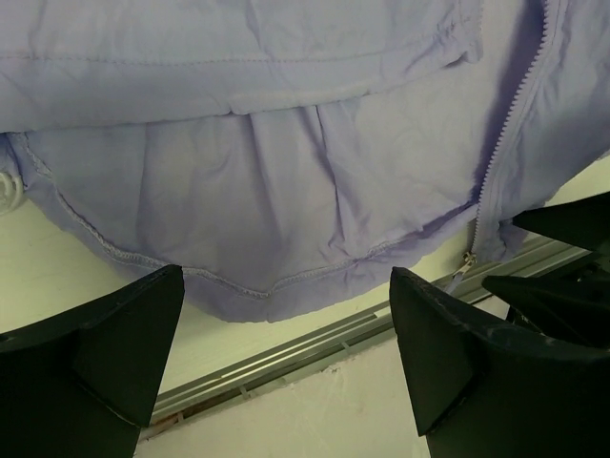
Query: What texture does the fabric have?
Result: The fabric looks soft and wrinkled, with lines of stitching along its edges.
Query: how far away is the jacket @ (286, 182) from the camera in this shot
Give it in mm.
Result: 216 millimetres.
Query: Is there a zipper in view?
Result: Yes, there is.
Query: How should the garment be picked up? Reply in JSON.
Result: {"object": "garment", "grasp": "pinch a fold of fabric near the hem", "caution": "lift slowly and avoid snagging the zipper"}
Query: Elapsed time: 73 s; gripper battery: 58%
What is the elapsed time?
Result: 73 s
